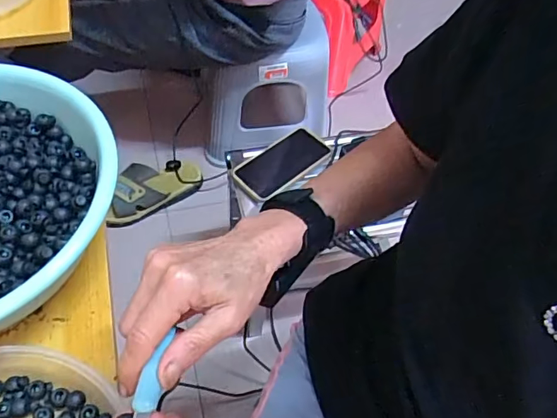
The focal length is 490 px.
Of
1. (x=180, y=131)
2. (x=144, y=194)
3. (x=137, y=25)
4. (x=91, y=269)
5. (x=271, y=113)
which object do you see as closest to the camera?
(x=91, y=269)

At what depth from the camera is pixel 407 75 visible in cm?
37.3

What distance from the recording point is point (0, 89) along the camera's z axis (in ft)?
1.632

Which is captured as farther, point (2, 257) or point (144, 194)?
point (144, 194)

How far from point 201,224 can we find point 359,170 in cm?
75.1

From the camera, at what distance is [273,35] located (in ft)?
3.123

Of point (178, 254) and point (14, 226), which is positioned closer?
point (178, 254)

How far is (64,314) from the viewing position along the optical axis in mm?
443

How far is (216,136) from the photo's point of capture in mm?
1126

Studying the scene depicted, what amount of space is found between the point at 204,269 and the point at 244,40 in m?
0.723

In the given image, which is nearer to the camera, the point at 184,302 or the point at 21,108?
the point at 184,302

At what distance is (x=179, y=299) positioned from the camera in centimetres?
29.2

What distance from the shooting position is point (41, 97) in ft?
1.623

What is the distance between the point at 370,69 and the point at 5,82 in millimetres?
1052

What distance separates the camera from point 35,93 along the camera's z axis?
49.5 cm

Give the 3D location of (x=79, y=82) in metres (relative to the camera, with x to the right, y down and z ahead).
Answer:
(-0.511, -0.325, 1.244)

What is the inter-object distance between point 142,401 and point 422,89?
0.288 metres

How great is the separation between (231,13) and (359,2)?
0.499 metres

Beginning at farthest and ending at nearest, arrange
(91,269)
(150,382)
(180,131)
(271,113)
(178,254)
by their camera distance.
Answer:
(271,113) → (180,131) → (91,269) → (178,254) → (150,382)

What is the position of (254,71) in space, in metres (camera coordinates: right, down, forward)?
(-0.050, -0.284, 1.014)

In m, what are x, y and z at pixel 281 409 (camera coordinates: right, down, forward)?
(0.003, 0.184, 0.454)

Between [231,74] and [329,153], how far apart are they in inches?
12.17

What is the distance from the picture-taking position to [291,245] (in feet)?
1.170
